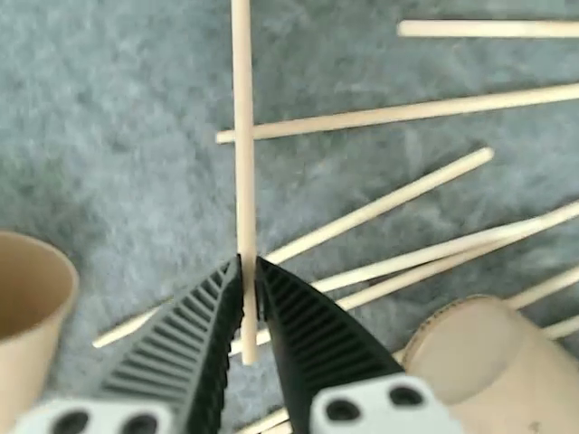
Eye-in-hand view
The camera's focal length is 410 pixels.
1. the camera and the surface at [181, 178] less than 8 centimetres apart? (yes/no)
no
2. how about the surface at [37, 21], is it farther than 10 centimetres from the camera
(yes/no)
yes
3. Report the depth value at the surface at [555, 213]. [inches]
around 7 inches
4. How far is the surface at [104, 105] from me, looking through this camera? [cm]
around 17 centimetres
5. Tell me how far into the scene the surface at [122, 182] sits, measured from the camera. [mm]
around 177 millimetres
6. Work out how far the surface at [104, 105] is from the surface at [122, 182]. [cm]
around 3 centimetres
